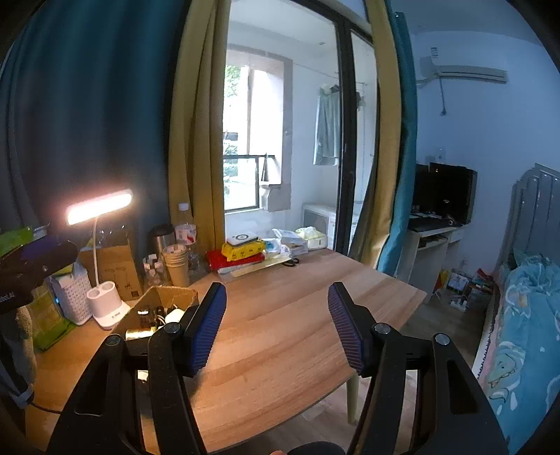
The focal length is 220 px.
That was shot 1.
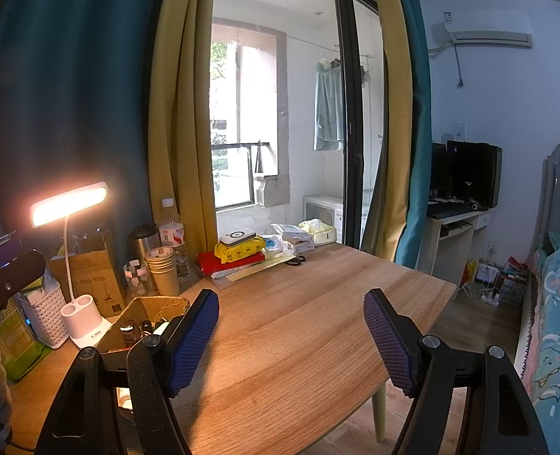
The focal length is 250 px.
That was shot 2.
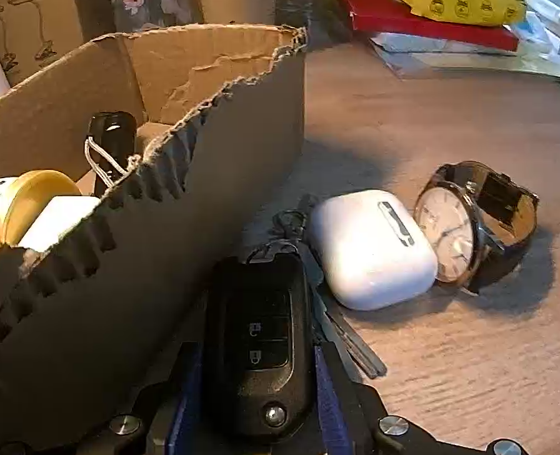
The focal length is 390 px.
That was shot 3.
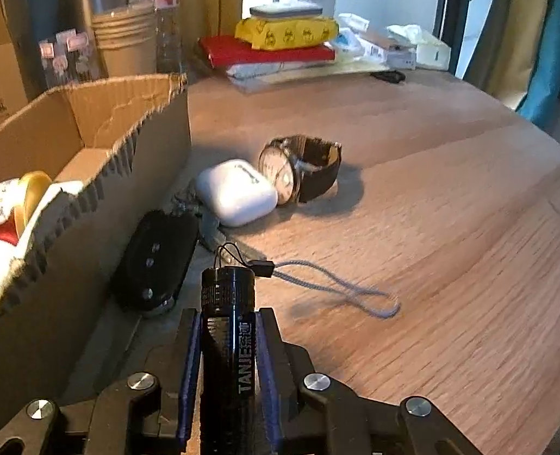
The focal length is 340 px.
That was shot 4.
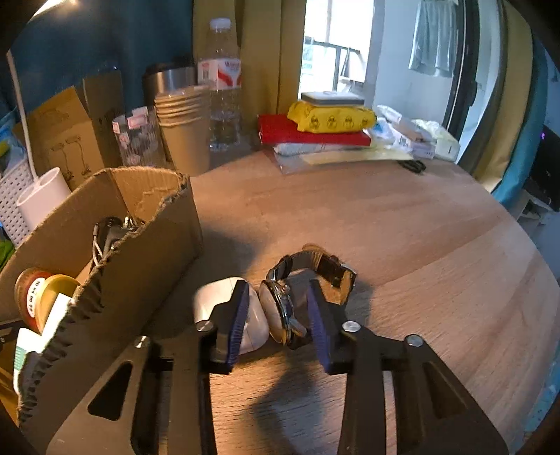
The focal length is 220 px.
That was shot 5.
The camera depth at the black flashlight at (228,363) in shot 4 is 0.3 ft.
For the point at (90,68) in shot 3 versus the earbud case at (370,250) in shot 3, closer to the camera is the earbud case at (370,250) in shot 3.
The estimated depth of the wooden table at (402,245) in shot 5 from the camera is 0.6 ft.
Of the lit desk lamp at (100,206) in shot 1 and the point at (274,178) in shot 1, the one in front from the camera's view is the lit desk lamp at (100,206) in shot 1.
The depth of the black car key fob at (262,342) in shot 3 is 0.4 ft.
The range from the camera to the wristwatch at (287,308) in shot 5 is 0.4 ft.
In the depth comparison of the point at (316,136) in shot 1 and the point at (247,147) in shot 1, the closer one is the point at (316,136) in shot 1.
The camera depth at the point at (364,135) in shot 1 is 5.2 ft.
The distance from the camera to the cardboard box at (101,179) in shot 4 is 0.4 ft.
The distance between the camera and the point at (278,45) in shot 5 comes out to 0.9 ft.
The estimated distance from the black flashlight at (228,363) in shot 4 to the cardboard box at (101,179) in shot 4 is 0.3 ft.
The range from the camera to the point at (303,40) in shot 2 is 6.3 ft.
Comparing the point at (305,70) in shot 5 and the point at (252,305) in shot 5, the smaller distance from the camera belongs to the point at (252,305) in shot 5.
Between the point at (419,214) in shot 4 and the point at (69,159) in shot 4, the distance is 1.0 ft.
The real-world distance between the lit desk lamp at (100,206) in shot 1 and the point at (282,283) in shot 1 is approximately 1.7 ft.
